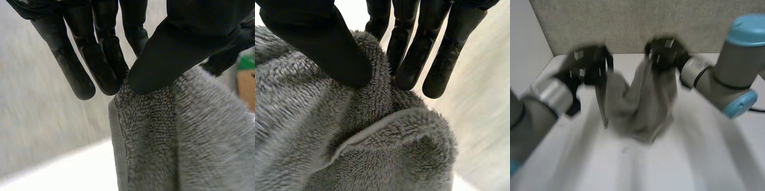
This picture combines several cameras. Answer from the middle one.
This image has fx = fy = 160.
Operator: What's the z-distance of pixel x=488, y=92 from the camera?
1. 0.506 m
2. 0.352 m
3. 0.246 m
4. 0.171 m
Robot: 1
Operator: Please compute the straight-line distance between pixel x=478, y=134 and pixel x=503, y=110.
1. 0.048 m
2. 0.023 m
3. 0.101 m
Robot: 3
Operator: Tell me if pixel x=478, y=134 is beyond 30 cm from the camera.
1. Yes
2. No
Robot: 1
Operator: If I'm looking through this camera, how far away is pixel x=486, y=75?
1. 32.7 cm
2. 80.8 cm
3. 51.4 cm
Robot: 3
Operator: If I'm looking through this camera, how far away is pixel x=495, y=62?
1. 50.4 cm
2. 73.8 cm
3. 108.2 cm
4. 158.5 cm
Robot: 1
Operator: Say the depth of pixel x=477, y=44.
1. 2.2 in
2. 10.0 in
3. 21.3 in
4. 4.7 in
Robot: 3
